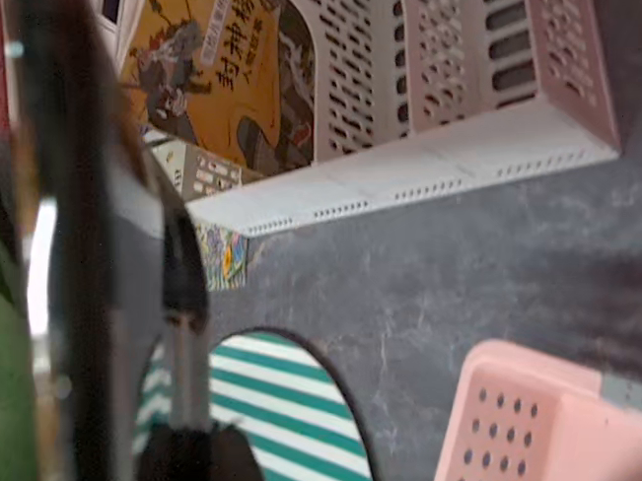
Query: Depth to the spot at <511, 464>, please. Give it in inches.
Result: 17.0 inches
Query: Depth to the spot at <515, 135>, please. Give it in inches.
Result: 16.9 inches
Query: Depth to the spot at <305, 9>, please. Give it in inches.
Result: 20.2 inches
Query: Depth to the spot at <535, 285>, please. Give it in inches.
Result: 18.7 inches
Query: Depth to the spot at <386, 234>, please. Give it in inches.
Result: 21.9 inches
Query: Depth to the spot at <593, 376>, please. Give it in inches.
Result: 14.2 inches
